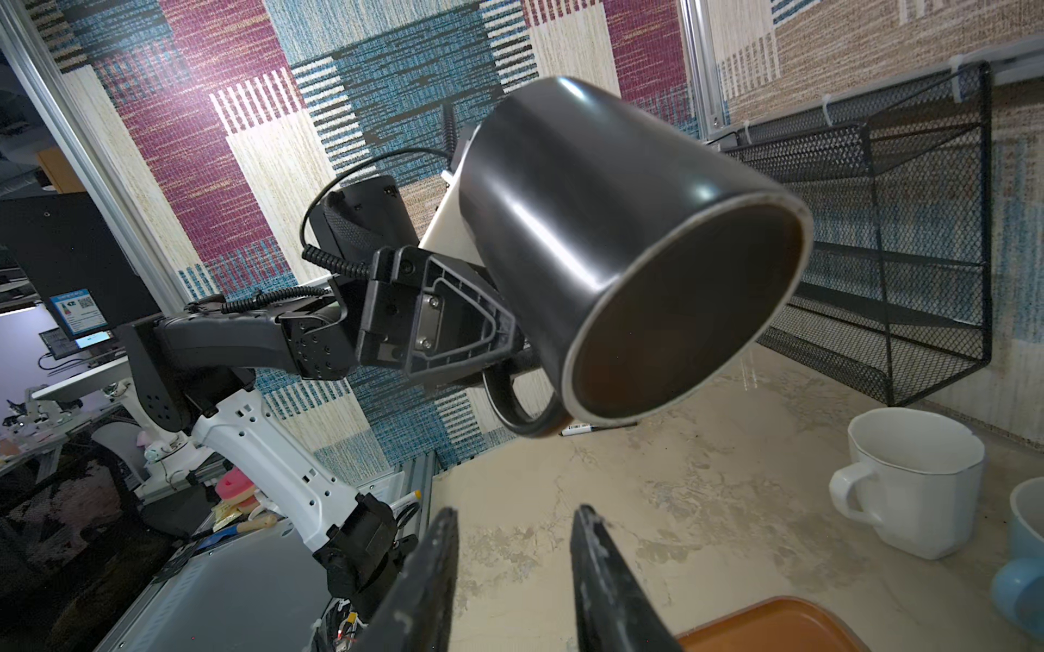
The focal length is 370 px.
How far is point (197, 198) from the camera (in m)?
0.624
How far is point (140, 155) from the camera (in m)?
0.596
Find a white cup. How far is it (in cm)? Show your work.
Position in the image: (908, 478)
Edge pixels: (888, 544), (933, 413)
Size in pixels = √((933 - 888)² + (544 - 413)²) = 139 px
True size ≈ 12.7 cm
Depth = focal length · true size / size in pixels = 370 · 12.7 / 139 = 33.8 cm
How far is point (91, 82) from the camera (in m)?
0.563
